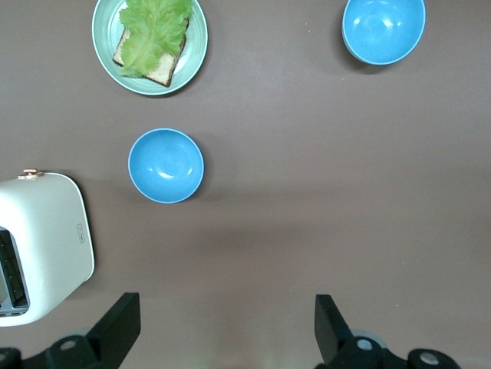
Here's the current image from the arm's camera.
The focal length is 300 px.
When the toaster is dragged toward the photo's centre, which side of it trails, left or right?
Left.

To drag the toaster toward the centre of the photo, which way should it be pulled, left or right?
Right.

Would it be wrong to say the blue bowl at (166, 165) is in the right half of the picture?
Yes.

